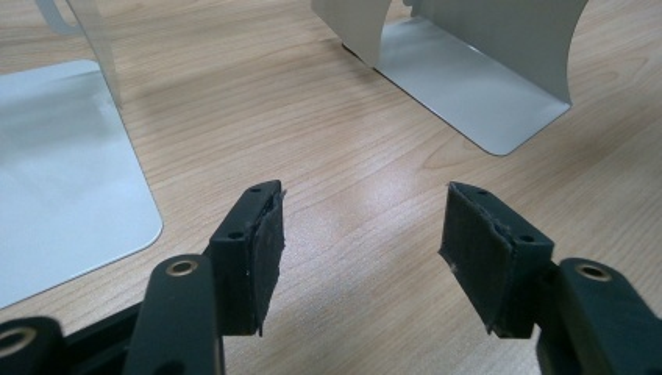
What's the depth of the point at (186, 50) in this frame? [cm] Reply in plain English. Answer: The camera is 21.3 cm from the point at (186, 50).
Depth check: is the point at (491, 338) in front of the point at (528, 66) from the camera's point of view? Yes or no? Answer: Yes.
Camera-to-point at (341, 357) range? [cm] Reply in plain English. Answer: About 11.3 cm from the camera.
